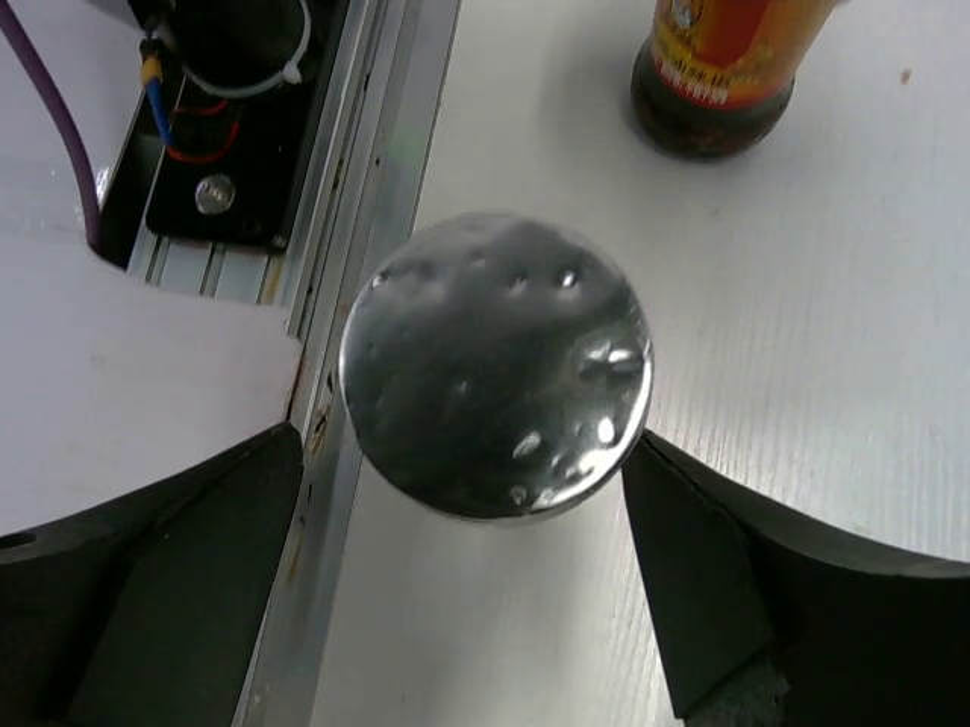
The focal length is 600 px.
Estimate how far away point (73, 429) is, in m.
0.27
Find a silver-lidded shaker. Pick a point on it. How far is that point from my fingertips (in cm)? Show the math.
Where the fingertips would meet: at (460, 438), depth ≈ 14.9 cm
Silver-lidded shaker: at (499, 365), depth ≈ 9.6 cm
Ahead = object depth - fingertip depth = 9.6 - 14.9 = -5.3 cm
Right of the fingertips ≈ 0.9 cm
Down from the fingertips ≈ -1.8 cm
Straight-line distance = √(ahead² + right² + down²) = √((-5.3)² + 0.9² + (-1.8)²) = 5.7 cm
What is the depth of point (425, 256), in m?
0.10
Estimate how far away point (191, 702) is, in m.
0.10
